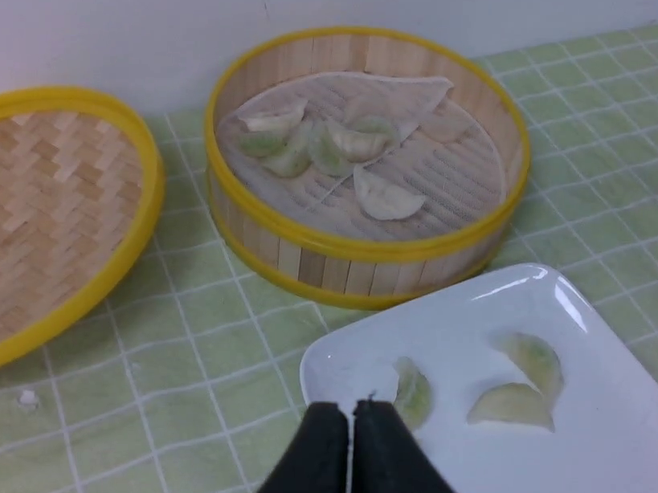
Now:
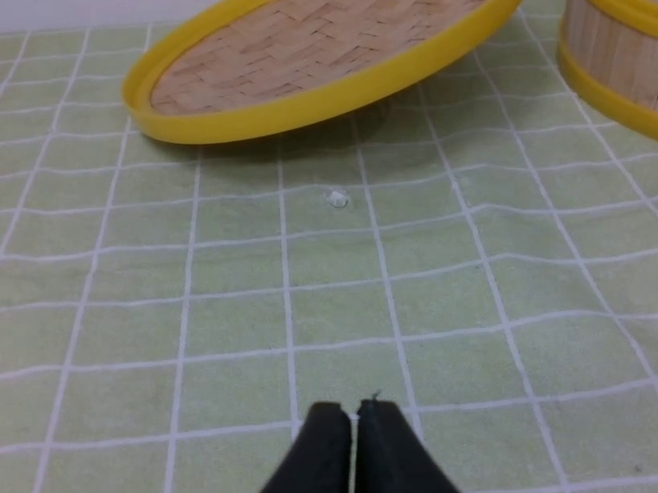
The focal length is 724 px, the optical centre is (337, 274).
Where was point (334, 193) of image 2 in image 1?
[25, 394]
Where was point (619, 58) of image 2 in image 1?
[247, 231]
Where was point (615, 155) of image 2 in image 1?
[252, 310]
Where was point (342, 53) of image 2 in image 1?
[12, 228]
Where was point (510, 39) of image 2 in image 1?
[168, 172]
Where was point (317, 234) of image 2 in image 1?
[15, 446]
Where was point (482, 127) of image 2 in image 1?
[148, 291]
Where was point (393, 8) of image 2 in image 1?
[53, 175]
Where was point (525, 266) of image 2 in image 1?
[186, 449]
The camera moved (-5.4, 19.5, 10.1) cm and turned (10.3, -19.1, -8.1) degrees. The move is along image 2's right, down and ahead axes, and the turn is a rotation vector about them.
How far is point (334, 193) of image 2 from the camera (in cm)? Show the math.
In image 1: (25, 394)
Lens distortion: small
Corrected for the turn = (25, 394) rotated by (-10.3, 19.1, 8.1) degrees = (255, 490)
Disparity in y = 490 - 193 = 297 px
Pixels from centre = 490 - 274 = 216 px
Depth = (focal length · move down - pixels from centre · move ahead) / disparity = (724 · 19.5 - 216 · 10.1) / 297 = (14118 - 2181.6) / 297 = 11936.4 / 297 = 40.2 cm
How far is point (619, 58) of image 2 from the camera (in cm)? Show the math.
In image 1: (247, 231)
Lens distortion: small
Corrected for the turn = (247, 231) rotated by (-10.3, 19.1, 8.1) degrees = (489, 368)
Disparity in y = 368 - 58 = 310 px
Pixels from centre = 368 - 274 = 94 px
Depth = (focal length · move down - pixels from centre · move ahead) / disparity = (724 · 19.5 - 94 · 10.1) / 310 = (14118 - 949.4) / 310 = 13168.6 / 310 = 42.5 cm
